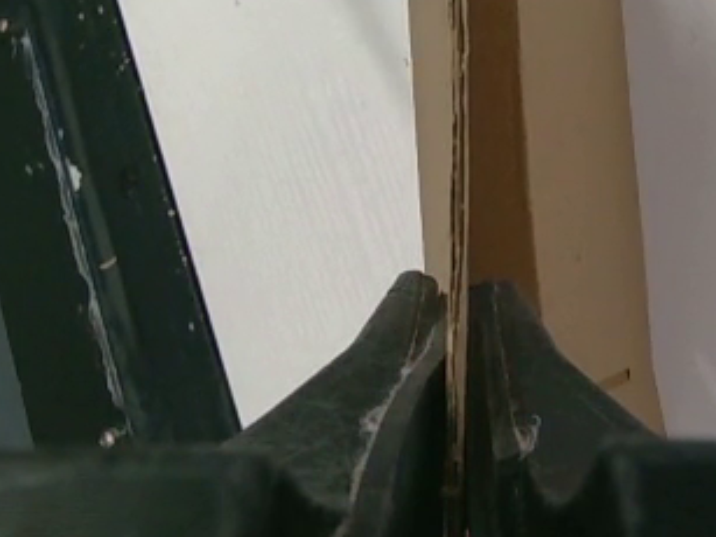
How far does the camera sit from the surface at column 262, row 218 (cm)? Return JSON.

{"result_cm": 43.9}

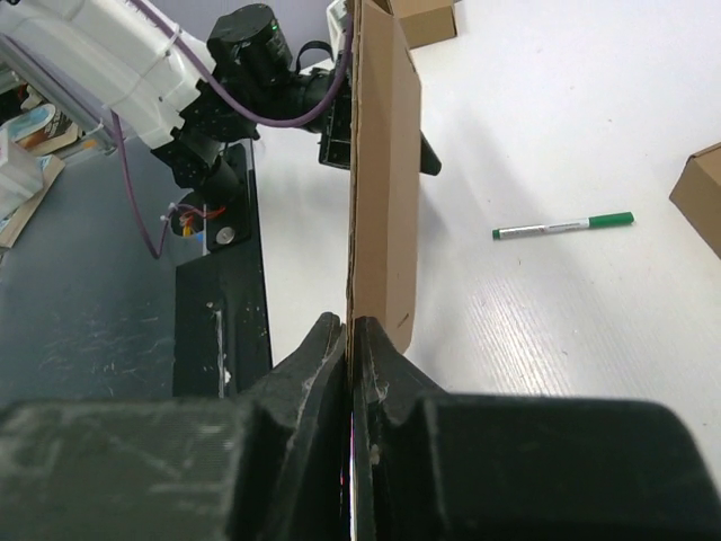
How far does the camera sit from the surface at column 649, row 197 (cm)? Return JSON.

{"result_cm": 46.7}

